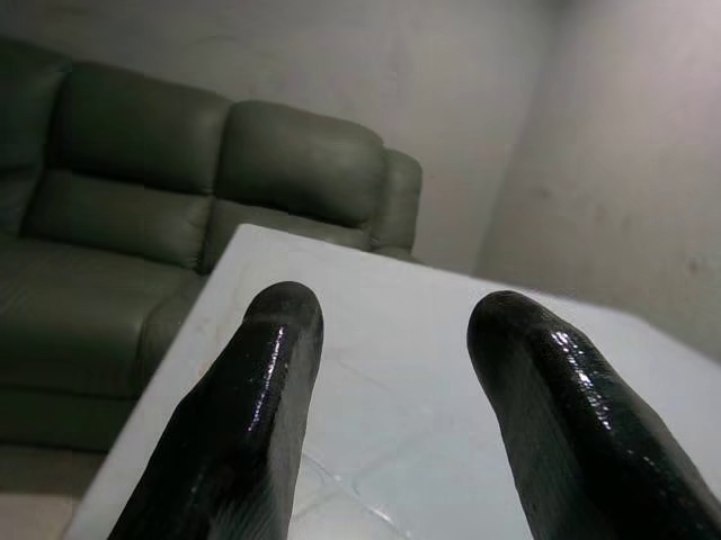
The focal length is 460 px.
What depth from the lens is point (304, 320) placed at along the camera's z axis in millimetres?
84

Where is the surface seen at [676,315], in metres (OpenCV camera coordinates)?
(0.634, 0.097, 0.911)

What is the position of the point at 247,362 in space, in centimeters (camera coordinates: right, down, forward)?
(-1.8, 1.4, 6.8)

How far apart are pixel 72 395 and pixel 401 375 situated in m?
0.80

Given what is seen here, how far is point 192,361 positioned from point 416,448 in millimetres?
183

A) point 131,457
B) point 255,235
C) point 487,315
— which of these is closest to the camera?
point 487,315

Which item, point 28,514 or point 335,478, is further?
point 28,514

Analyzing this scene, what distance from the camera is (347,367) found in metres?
0.41

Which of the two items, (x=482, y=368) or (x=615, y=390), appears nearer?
(x=615, y=390)

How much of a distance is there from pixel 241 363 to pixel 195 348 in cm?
33.2

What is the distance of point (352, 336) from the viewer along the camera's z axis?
1.534 ft

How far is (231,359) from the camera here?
0.228 feet

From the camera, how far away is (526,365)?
77 mm

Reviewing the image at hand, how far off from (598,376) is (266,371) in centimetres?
4.9

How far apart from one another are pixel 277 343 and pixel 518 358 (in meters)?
0.04

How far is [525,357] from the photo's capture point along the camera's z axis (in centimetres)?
7.8

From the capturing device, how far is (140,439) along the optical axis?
263 millimetres

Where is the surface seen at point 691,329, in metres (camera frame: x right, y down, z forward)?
(0.639, 0.120, 0.876)

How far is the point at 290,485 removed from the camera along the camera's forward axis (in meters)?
0.07

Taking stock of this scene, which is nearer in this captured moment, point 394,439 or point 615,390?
point 615,390

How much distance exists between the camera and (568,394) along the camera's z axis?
66 mm

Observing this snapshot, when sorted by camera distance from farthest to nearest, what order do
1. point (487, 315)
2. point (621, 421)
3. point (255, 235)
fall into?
1. point (255, 235)
2. point (487, 315)
3. point (621, 421)

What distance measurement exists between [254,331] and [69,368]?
3.222 ft
